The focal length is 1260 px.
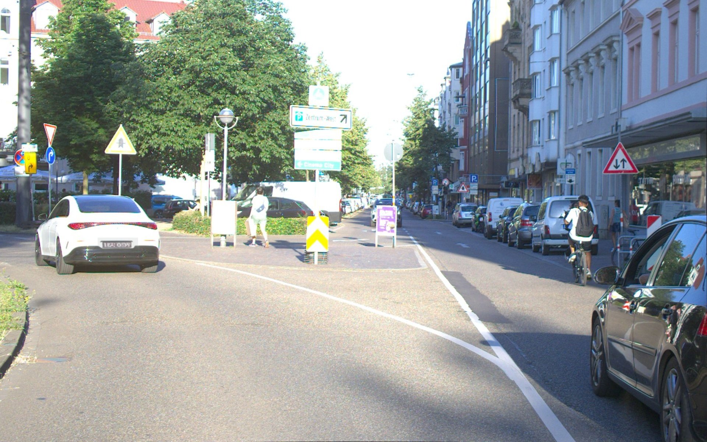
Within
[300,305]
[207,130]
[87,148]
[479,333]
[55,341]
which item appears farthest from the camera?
[87,148]

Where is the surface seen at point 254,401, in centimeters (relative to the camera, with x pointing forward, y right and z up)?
(958, -73, -139)

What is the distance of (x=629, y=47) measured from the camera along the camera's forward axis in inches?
1964

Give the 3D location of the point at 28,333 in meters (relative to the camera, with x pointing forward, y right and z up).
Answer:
(13.43, -3.44, -1.24)

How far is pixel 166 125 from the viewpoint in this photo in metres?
49.2

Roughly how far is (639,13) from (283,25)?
18.7m

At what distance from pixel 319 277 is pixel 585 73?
40630 mm

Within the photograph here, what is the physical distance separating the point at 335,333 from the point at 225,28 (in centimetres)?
3745

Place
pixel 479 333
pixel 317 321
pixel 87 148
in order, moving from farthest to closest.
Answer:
pixel 87 148
pixel 317 321
pixel 479 333

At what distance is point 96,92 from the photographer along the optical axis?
5975 centimetres

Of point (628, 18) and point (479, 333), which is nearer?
point (479, 333)

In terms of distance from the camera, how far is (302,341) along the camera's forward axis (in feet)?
43.8

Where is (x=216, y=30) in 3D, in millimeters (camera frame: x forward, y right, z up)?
(52006, -5544, 7602)

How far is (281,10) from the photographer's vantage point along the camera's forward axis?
5986cm

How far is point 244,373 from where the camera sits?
11.0 meters

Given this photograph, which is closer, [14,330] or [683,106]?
[14,330]

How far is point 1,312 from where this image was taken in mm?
15497

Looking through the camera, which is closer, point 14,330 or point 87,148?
point 14,330

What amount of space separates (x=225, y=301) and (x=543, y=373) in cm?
799

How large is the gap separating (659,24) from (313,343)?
33778 mm

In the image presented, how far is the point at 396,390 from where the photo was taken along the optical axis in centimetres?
1017

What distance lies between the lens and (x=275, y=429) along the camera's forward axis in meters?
8.39

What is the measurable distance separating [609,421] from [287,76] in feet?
141
